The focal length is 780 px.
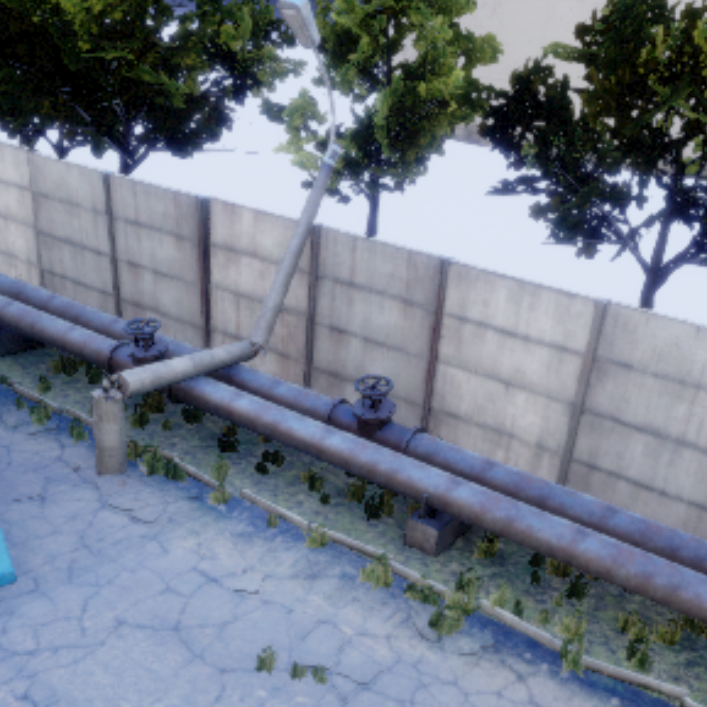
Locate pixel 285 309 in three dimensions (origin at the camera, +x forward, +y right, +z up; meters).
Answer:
(16.51, -1.33, 0.78)

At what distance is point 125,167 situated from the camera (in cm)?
2400

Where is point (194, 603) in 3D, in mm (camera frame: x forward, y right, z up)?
(10305, -2092, -3375)

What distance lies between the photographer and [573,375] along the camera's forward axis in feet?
42.3

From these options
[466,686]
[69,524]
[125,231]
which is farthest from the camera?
[125,231]

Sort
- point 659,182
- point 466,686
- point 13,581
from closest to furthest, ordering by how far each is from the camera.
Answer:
1. point 466,686
2. point 13,581
3. point 659,182

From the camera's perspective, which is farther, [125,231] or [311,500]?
[125,231]

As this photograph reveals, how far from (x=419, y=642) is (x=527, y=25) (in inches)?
2968

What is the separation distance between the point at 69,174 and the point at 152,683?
13692mm

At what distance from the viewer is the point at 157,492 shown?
12926 mm

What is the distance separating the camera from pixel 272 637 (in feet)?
32.0

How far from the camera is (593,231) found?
747 inches

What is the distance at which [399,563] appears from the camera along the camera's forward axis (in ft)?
37.7

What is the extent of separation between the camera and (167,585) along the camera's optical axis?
10.6 metres

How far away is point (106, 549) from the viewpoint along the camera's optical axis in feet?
37.2

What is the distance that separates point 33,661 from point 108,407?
4568 millimetres

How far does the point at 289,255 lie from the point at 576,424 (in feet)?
20.3

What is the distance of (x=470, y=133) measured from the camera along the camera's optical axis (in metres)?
81.2

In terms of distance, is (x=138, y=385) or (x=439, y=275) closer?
(x=138, y=385)

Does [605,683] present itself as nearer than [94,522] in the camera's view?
Yes

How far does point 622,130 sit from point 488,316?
164 inches

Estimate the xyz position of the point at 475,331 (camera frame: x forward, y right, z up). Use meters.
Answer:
(13.86, 2.21, 0.31)

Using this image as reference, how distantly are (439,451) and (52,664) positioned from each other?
630 centimetres
